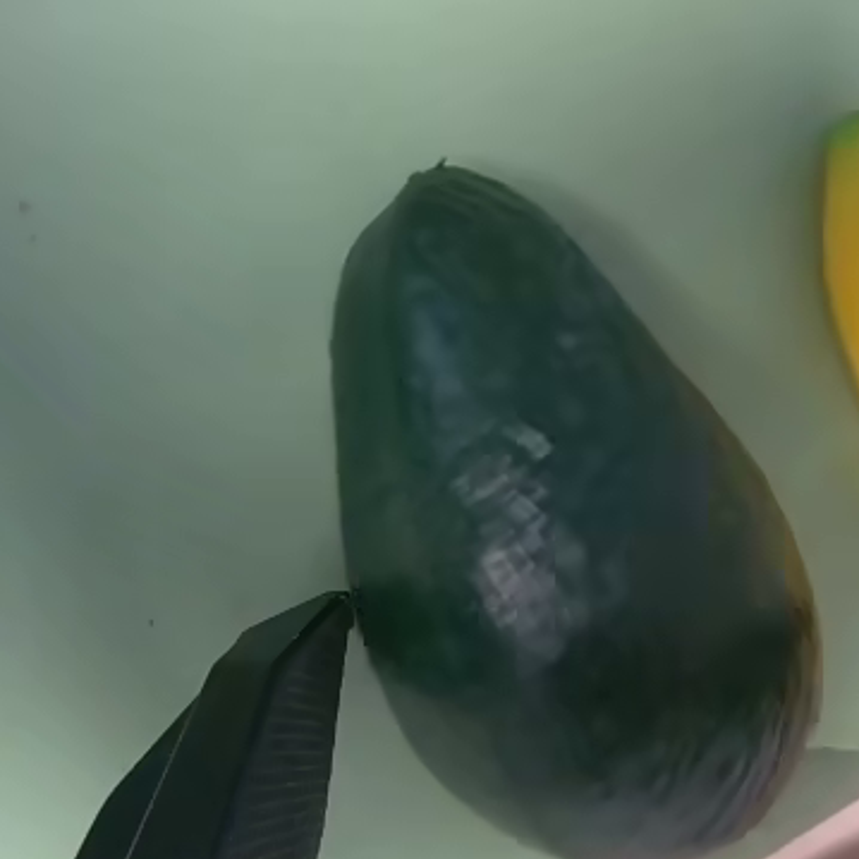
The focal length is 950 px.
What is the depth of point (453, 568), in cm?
10.8
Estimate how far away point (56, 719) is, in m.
0.14
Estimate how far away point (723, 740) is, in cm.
11.3
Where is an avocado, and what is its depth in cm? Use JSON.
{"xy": [556, 628], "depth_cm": 10.5}
